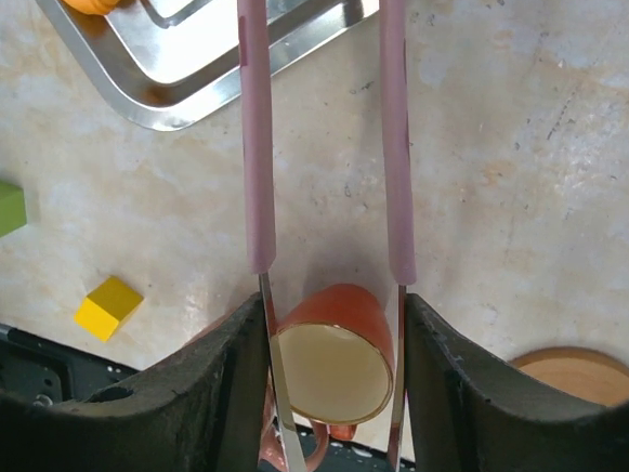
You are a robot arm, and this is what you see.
The yellow cube at <109, 303> narrower than 0.08 meters?
[A] Yes [B] No
[A] Yes
If you start at the grey tray at <154, 51> and move toward the yellow cube at <109, 303> in the picture, do you go down or up?
[A] down [B] up
[A] down
Centring the yellow cube at <109, 303> horizontally in the frame: does it need to travel right or left?
[A] left [B] right
[B] right
